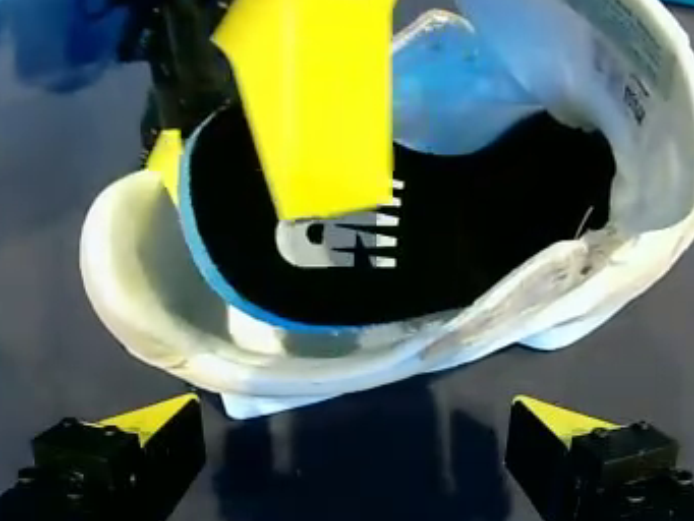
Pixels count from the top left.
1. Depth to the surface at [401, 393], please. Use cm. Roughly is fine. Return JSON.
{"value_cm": 19}
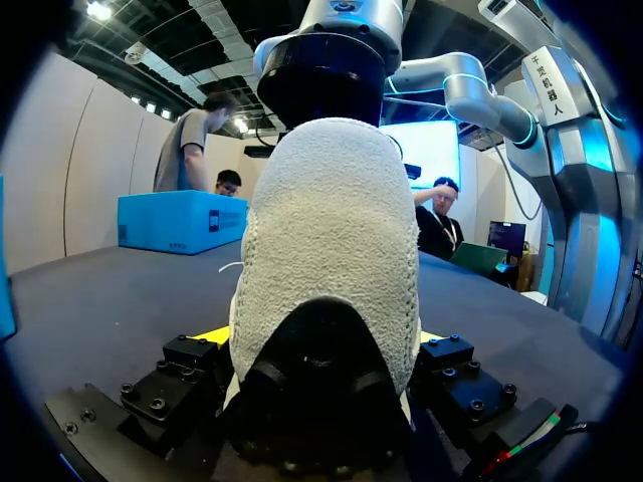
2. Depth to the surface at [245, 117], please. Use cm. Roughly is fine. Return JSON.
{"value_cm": 448}
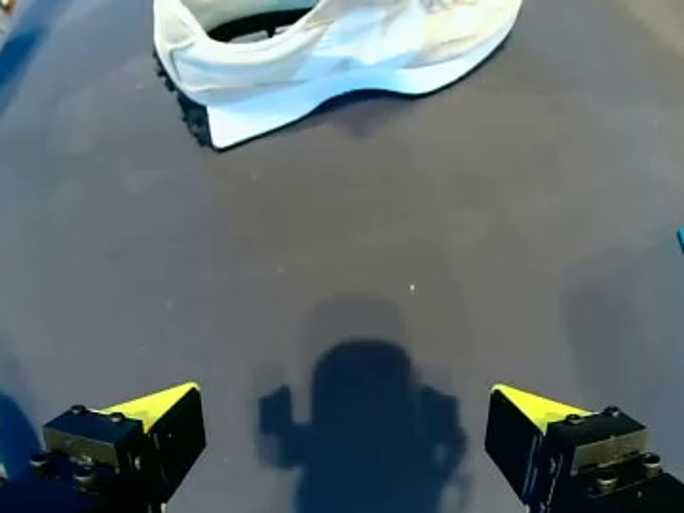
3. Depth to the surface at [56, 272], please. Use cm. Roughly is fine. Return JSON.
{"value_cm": 27}
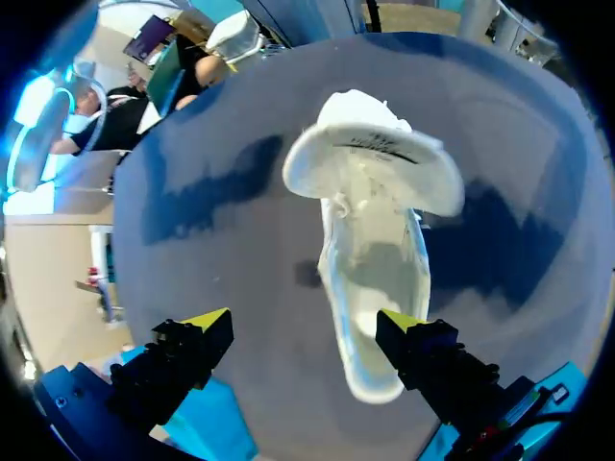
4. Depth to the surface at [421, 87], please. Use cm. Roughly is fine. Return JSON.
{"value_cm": 19}
